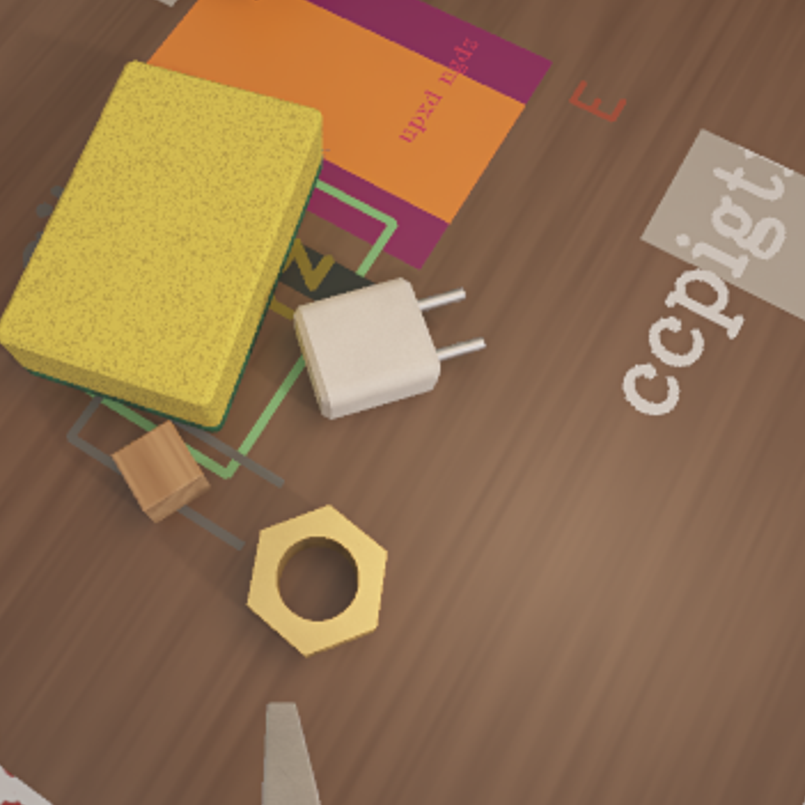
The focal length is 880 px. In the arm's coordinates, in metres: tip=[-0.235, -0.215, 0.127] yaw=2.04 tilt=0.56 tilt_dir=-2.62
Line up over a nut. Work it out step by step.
Nut: pixel (326, 537)
Spot straight below the gripper: (205, 712)
Error right in the image ≈ 0.038 m
Error up in the image ≈ 0.049 m
Image right, in the arm's axes = (cos(yaw), sin(yaw)) = (cos(2.04), sin(2.04)) = (-0.452, 0.892)
Image up, in the arm's axes = (-sin(yaw), cos(yaw)) = (-0.892, -0.452)
Move = error right * image right + error up * image up = 0.038 * (-0.452, 0.892) + 0.049 * (-0.892, -0.452) = (-0.061, 0.012) m
New position = tip + move = (-0.235, -0.215) + (-0.061, 0.012) = (-0.296, -0.203) m
Length of the move = sqrt((-0.061)^2 + 0.012^2) = 0.062 m
Lined up to begin with (within 0.02 m)? 0.062 >= 0.02, so no
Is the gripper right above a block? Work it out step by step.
Block: pixel (161, 471)
Spot straight below the gripper: (205, 712)
Error right in the image ≈ -0.013 m
Error up in the image ≈ 0.070 m
Image right, in the arm's axes = (cos(yaw), sin(yaw)) = (cos(2.04), sin(2.04)) = (-0.452, 0.892)
Image up, in the arm's axes = (-sin(yaw), cos(yaw)) = (-0.892, -0.452)
Move = error right * image right + error up * image up = -0.013 * (-0.452, 0.892) + 0.070 * (-0.892, -0.452) = (-0.057, -0.043) m
New position = tip + move = (-0.235, -0.215) + (-0.057, -0.043) = (-0.292, -0.258) m
Length of the move = sqrt((-0.057)^2 + (-0.043)^2) = 0.071 m
Lined up (within 0.02 m)? 0.071 >= 0.02, so no
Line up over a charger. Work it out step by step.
Charger: pixel (372, 347)
Spot straight below the gripper: (205, 712)
Error right in the image ≈ 0.055 m
Error up in the image ≈ 0.109 m
Image right, in the arm's axes = (cos(yaw), sin(yaw)) = (cos(2.04), sin(2.04)) = (-0.452, 0.892)
Image up, in the arm's axes = (-sin(yaw), cos(yaw)) = (-0.892, -0.452)
Move = error right * image right + error up * image up = 0.055 * (-0.452, 0.892) + 0.109 * (-0.892, -0.452) = (-0.122, 0.000) m
New position = tip + move = (-0.235, -0.215) + (-0.122, 0.000) = (-0.357, -0.215) m
Length of the move = sqrt((-0.122)^2 + 0.000^2) = 0.122 m
Lined up to begin with (within 0.02 m)? 0.122 >= 0.02, so no
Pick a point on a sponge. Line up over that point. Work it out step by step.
Sponge: pixel (168, 246)
Spot straight below the gripper: (205, 712)
Error right in the image ≈ -0.010 m
Error up in the image ≈ 0.142 m
Image right, in the arm's axes = (cos(yaw), sin(yaw)) = (cos(2.04), sin(2.04)) = (-0.452, 0.892)
Image up, in the arm's axes = (-sin(yaw), cos(yaw)) = (-0.892, -0.452)
Move = error right * image right + error up * image up = -0.010 * (-0.452, 0.892) + 0.142 * (-0.892, -0.452) = (-0.122, -0.073) m
New position = tip + move = (-0.235, -0.215) + (-0.122, -0.073) = (-0.357, -0.288) m
Length of the move = sqrt((-0.122)^2 + (-0.073)^2) = 0.142 m
Lined up to begin with (within 0.02 m)? 0.142 >= 0.02, so no
